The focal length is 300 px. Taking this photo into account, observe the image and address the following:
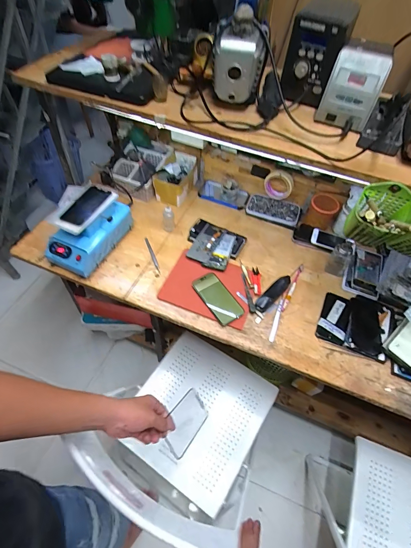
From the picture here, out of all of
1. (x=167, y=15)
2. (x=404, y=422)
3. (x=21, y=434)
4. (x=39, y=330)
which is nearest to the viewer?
(x=21, y=434)

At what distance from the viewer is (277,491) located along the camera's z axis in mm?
1172

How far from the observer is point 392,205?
582mm

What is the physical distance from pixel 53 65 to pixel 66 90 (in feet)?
0.19

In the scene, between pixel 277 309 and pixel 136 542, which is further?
pixel 136 542

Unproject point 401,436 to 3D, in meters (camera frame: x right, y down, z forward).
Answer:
(0.717, 0.595, 1.108)

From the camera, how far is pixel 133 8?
1.986 feet

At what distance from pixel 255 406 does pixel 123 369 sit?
761 mm

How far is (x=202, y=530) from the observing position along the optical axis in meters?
0.57

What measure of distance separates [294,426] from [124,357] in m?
0.82

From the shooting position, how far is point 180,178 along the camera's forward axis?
1.04 metres

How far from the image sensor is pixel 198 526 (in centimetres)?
57.5

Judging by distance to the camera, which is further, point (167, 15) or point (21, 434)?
point (167, 15)

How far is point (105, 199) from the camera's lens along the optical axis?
84.6 cm

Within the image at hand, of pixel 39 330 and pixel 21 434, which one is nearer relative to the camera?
pixel 21 434

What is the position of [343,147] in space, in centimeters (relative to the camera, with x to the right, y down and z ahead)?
(27.9, -25.5, 61.4)

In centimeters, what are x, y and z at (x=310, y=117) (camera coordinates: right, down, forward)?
(23.1, -34.5, 66.8)

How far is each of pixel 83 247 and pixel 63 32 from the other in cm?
142.5

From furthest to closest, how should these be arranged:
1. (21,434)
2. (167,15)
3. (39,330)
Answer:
(39,330)
(167,15)
(21,434)

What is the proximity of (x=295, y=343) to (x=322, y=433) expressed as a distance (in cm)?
72.0

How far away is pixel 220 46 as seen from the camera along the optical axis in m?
0.55

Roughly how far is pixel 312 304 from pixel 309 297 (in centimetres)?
2.3

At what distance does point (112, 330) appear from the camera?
1.20 m
